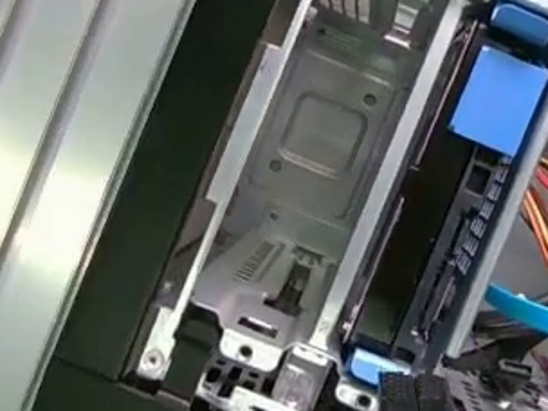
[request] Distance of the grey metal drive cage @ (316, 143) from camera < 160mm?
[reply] no
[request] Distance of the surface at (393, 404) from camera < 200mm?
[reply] yes
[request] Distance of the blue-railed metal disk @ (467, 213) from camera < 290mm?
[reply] yes
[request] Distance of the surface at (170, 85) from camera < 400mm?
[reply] yes
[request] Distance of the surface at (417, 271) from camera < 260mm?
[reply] yes
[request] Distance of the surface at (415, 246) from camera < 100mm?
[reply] no
